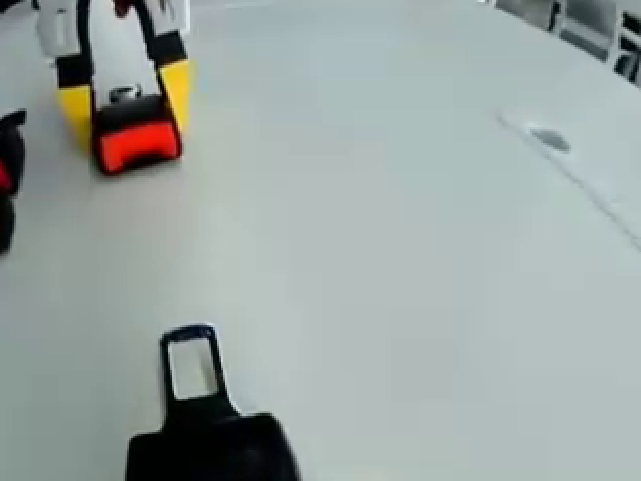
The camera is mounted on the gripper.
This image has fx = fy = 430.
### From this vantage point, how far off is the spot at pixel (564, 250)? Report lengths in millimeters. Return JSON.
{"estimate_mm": 228}

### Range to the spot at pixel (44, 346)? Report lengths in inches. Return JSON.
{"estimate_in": 5.8}

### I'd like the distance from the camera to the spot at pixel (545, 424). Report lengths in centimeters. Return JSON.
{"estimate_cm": 14.7}

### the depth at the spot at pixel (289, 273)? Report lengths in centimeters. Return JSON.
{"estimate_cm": 19.0}

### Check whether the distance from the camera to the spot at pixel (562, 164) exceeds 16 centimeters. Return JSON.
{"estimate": true}

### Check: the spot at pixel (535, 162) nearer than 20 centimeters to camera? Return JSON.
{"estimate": false}

